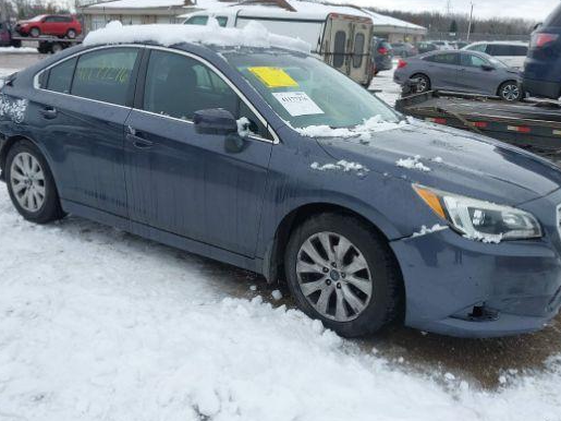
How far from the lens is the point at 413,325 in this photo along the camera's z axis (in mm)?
3079

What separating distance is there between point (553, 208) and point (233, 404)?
1.98 metres

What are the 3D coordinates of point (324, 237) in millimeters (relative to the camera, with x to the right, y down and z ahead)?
(254, 155, 3262)

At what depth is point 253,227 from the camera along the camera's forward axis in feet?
11.6

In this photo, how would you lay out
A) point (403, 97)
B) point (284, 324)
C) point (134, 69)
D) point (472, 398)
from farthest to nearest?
point (403, 97), point (134, 69), point (284, 324), point (472, 398)

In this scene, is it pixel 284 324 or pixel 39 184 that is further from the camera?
pixel 39 184

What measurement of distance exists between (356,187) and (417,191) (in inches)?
13.2

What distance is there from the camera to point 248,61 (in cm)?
387

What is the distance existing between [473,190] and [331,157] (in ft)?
2.65

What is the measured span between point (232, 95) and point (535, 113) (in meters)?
7.25

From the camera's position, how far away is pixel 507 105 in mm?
10391

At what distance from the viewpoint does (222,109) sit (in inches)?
140

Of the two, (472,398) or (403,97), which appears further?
(403,97)

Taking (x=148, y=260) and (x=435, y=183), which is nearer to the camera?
(x=435, y=183)

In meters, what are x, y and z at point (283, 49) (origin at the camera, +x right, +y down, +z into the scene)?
(0.03, -1.28, 4.42)

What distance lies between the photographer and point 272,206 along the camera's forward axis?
341 cm

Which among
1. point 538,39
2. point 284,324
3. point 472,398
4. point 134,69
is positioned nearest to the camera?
point 472,398

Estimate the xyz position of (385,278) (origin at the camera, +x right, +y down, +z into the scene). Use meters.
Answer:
(0.57, 0.37, 3.06)

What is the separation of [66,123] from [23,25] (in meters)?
32.6

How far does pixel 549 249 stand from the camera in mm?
2925

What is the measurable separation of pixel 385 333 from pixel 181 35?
250 cm

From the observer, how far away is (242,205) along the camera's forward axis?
3540 mm

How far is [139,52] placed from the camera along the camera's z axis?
13.4 ft
